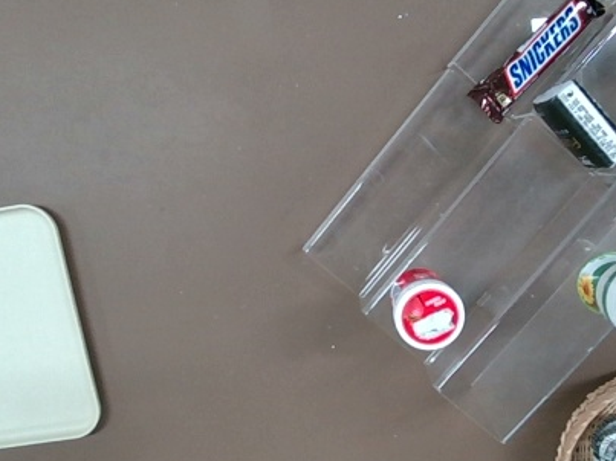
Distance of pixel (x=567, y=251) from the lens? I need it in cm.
58.9 cm
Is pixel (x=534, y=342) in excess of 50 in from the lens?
No
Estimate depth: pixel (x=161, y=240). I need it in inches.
24.9 in
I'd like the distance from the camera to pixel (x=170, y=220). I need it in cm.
63.0 cm
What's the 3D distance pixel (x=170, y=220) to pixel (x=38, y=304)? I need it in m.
0.165 m
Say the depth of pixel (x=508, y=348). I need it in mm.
598 mm
